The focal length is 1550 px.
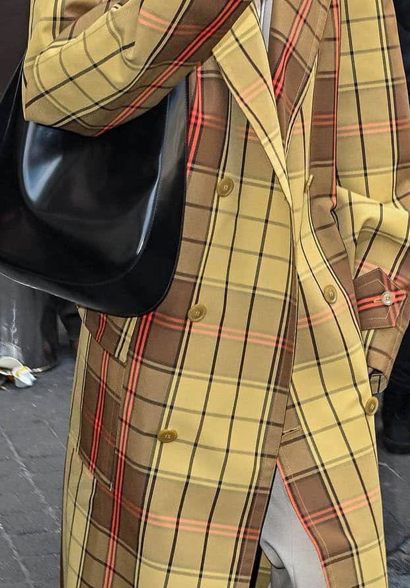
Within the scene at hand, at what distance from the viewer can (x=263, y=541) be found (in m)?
2.63

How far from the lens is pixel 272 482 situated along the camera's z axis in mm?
2568

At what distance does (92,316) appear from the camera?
2.70 meters

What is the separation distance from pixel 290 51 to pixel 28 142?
0.49m

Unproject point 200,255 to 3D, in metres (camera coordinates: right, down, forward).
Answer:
(-0.01, -0.06, 2.48)

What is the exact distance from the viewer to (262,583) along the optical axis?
281cm

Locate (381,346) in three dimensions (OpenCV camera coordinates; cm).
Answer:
(32, 9, 279)

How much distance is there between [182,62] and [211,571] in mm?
833

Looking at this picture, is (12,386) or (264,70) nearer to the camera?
(264,70)

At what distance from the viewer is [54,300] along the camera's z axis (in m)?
6.54

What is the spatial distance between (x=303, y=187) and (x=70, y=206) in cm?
47

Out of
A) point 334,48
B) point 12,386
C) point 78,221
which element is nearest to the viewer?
point 78,221

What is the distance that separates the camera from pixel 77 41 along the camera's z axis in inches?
86.5

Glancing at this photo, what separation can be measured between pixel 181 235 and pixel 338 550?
0.60 metres

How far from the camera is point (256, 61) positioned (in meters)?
2.45

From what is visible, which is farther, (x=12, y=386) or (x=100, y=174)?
(x=12, y=386)

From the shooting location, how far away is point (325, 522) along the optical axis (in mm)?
2585

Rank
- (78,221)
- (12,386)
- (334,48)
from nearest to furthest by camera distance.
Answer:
(78,221), (334,48), (12,386)

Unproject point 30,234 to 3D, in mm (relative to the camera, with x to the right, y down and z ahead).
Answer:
(-259, -88, 2330)

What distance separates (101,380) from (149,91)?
0.62 meters

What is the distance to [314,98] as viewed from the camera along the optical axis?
269 cm

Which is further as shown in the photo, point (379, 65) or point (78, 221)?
point (379, 65)

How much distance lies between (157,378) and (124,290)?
228 millimetres
